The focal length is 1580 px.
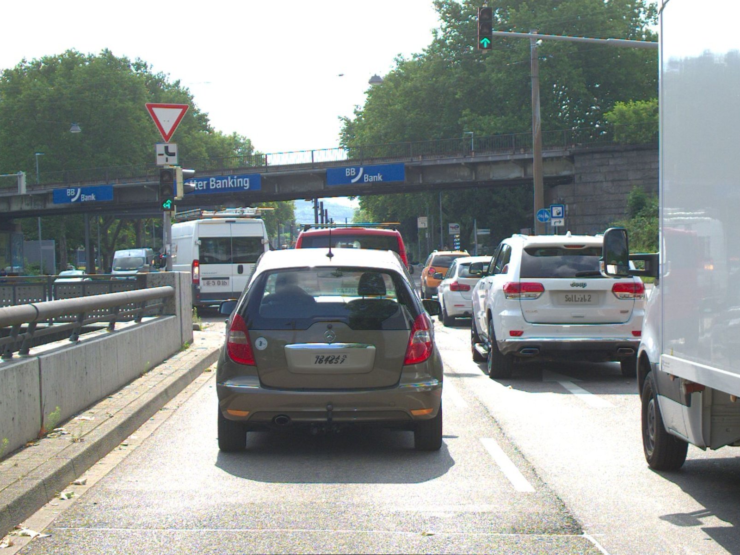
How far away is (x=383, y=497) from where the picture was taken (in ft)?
33.5

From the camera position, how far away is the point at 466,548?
8.33 meters

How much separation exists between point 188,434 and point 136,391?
266 centimetres

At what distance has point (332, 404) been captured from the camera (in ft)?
39.7

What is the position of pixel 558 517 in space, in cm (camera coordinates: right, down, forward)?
(114, 144, 956)

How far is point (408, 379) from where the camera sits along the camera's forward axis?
12212mm

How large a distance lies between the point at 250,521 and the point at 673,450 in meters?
3.53

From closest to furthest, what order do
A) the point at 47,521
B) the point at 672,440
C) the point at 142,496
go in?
the point at 47,521 < the point at 142,496 < the point at 672,440

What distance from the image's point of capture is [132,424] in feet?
43.6

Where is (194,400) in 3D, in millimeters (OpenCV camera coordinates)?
(-1814, 1273, 16426)

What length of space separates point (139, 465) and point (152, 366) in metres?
6.39

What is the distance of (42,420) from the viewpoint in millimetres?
11779

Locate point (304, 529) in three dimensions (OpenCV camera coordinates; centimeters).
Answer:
(-37, 142, 897)

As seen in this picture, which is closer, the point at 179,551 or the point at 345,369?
the point at 179,551

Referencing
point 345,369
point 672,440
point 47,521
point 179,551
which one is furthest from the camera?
point 345,369

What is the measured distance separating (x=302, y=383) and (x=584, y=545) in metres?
4.10

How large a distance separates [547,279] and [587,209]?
5981cm

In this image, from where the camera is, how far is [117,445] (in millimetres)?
12110

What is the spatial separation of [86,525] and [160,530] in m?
0.45

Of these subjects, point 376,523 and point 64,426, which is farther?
point 64,426

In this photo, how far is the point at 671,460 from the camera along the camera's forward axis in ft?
37.3

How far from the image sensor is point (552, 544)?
8578mm

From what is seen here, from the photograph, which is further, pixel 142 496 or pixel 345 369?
pixel 345 369
